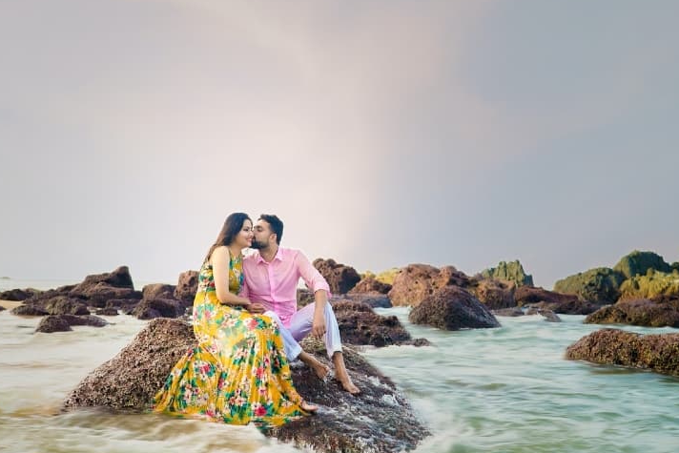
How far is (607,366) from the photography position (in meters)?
10.9

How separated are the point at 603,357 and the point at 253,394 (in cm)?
779

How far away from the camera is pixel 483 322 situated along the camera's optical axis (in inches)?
666

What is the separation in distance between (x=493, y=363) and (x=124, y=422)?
748 centimetres

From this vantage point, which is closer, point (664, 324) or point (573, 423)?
point (573, 423)

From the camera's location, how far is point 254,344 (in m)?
5.80

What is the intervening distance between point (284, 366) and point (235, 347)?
0.50m

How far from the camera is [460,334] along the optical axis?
1578 cm

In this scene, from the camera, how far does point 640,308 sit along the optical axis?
1839 cm

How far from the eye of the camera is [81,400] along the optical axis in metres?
6.79

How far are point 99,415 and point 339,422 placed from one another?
8.43ft

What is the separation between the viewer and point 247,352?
5.80 m

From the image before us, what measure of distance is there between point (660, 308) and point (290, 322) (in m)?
15.8

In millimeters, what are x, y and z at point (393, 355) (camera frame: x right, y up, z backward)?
(1002, -2403, -11695)

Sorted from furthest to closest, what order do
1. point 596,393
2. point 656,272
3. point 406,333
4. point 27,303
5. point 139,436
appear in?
1. point 656,272
2. point 27,303
3. point 406,333
4. point 596,393
5. point 139,436

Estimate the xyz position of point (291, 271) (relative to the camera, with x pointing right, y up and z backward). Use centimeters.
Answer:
(-50, -47, -650)

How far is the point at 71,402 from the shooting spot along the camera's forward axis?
22.4ft

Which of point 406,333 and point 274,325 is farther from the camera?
point 406,333

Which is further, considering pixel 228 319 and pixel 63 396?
pixel 63 396

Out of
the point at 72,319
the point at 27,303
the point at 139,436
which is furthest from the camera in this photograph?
the point at 27,303

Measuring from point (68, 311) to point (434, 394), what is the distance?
1522 centimetres

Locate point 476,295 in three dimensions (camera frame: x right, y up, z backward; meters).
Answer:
(5.56, -2.80, -25.61)

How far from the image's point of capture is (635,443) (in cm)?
656
